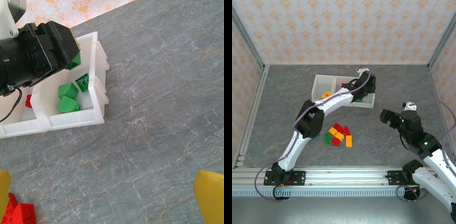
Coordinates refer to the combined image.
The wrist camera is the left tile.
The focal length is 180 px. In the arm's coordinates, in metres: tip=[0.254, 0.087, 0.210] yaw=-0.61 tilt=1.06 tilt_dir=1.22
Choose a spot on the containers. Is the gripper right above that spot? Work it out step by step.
Containers: at (72, 119)
Spot straight below the gripper: (162, 206)
Offset right in the picture ≈ -0.128 m
Offset up in the picture ≈ 0.141 m
Picture right, in the arm's axes = (cos(yaw), sin(yaw)) = (cos(-0.61), sin(-0.61)) = (0.820, -0.573)
Picture up, in the arm's axes = (-sin(yaw), cos(yaw)) = (0.573, 0.820)
Move = offset right × picture right + offset up × picture up = -0.128 × (0.820, -0.573) + 0.141 × (0.573, 0.820) = (-0.024, 0.189) m
Target = tip + move = (0.254, 0.087) + (-0.024, 0.189) = (0.230, 0.276) m
Length of the move = √((-0.024)² + 0.189²) = 0.191 m
Lined up (within 0.02 m)? 0.191 ≥ 0.02, so no
